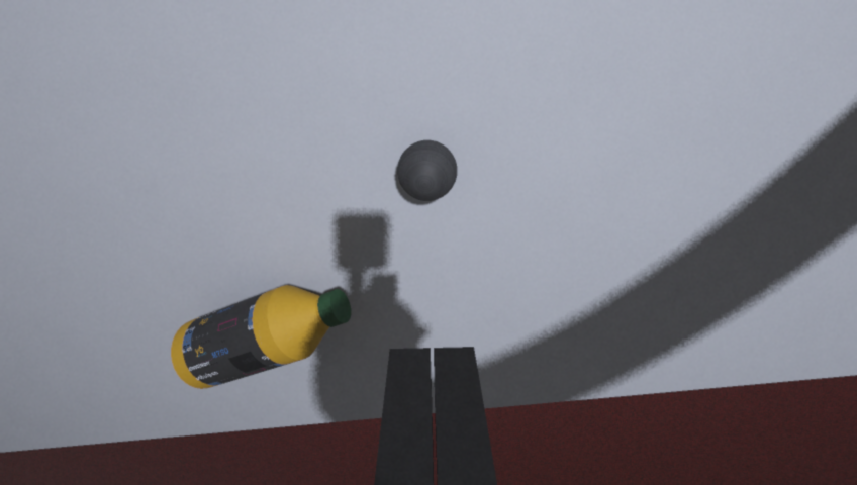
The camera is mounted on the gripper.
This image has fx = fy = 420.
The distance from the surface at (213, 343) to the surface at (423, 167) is 24.2 centimetres.
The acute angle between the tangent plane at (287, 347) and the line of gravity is 57°.
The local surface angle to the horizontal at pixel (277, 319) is 55°.
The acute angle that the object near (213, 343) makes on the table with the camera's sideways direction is 26°.
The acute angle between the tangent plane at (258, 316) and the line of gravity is 31°.
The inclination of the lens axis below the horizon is 56°.
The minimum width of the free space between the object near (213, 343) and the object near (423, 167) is 11.4 centimetres.
